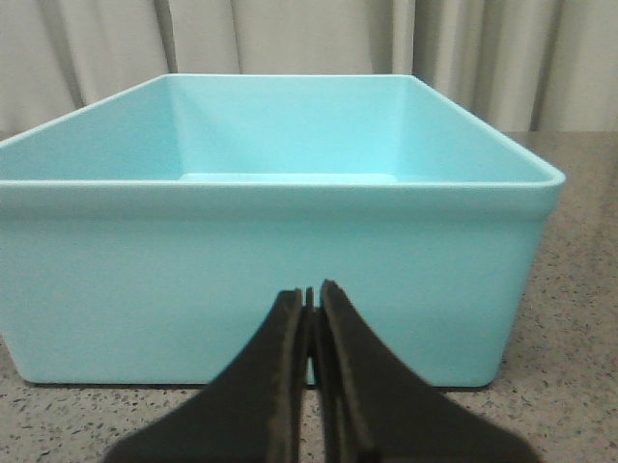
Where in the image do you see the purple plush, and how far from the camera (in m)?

Not in this picture

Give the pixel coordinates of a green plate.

Green plate not visible

